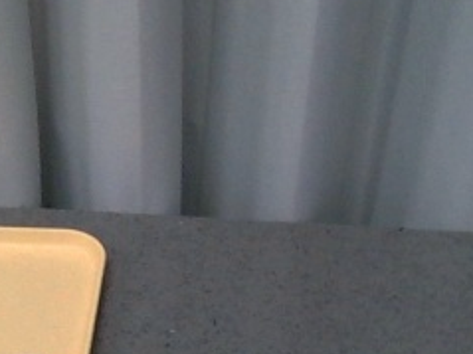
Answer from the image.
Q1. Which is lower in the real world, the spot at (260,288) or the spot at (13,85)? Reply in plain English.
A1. It's the spot at (260,288).

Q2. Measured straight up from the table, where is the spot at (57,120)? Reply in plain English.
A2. It's 2.5 in up.

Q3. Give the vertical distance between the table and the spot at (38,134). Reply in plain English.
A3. Its height is 2.1 in.

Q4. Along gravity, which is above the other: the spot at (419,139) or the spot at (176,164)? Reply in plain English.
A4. The spot at (419,139) is higher.

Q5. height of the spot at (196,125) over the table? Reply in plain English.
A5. It's 2.4 in up.

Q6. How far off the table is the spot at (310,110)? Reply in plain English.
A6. It's 3.5 in up.

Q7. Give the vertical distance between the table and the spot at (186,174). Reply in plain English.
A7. Its height is 0.7 in.

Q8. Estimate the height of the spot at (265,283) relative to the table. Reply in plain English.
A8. It's 0.0 in up.

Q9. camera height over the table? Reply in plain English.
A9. It's 12.5 in up.

